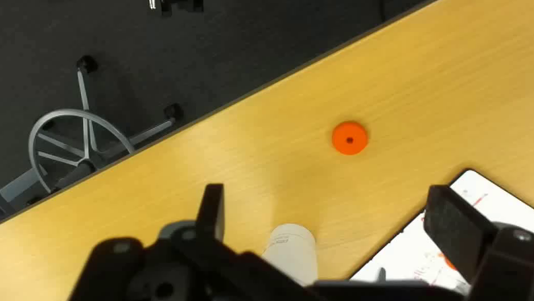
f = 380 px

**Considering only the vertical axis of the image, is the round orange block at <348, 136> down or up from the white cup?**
up

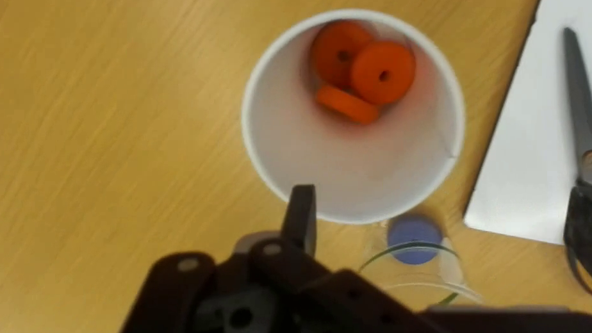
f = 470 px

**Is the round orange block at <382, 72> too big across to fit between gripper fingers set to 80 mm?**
no

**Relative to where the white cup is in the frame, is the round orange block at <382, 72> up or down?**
up

